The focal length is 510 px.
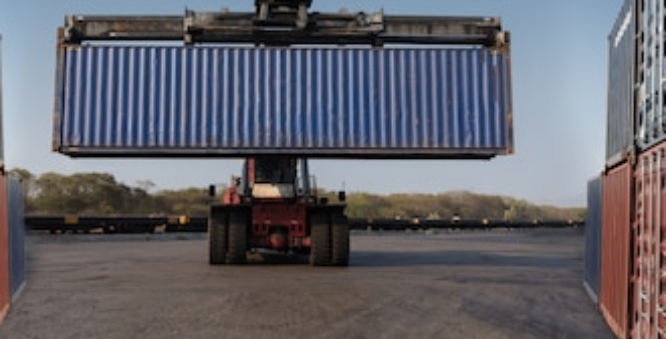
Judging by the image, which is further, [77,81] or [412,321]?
[77,81]

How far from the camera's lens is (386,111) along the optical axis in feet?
37.8

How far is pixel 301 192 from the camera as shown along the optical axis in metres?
12.2

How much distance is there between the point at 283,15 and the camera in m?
12.0

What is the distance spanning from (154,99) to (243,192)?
2.91m

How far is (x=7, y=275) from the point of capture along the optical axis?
6.88 metres

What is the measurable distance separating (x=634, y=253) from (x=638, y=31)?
7.76 feet

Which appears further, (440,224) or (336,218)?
(440,224)

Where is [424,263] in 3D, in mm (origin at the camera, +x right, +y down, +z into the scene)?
(2394, 2497, 13736)

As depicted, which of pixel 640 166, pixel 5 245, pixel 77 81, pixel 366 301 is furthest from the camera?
pixel 77 81

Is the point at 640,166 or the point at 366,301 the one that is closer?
the point at 640,166

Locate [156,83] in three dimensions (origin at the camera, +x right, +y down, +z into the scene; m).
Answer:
(-3.97, -1.91, 11.27)

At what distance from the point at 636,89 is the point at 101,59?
10190 mm

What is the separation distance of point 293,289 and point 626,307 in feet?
17.0

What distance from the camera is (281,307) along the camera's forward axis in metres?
7.62

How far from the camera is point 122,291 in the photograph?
8.71m

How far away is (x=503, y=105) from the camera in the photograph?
38.0ft

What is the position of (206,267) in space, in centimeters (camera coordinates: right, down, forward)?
(-300, 231, 1188)

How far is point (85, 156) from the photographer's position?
11.5 metres

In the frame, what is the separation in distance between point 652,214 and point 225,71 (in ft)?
29.0

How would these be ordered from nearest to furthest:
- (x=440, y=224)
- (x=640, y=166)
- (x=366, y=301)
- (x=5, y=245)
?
1. (x=640, y=166)
2. (x=5, y=245)
3. (x=366, y=301)
4. (x=440, y=224)

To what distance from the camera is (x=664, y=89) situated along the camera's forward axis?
4737 mm

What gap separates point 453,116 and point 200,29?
5.99m
